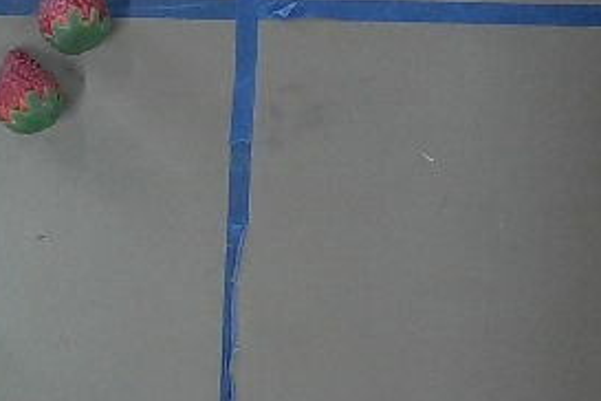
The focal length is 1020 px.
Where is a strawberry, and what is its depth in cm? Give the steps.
Location: (71, 5)
Edge pixels: (42, 0), (104, 34)
Apparent size = sqrt((104 - 42)**2 + (34 - 0)**2) = 71 px
True size ~ 3.0 cm
Depth = focal length * true size / apparent size = 1020 * 3.0 / 71 = 43.1 cm
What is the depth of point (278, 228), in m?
0.481
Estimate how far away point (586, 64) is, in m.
0.473
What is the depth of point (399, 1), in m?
0.467
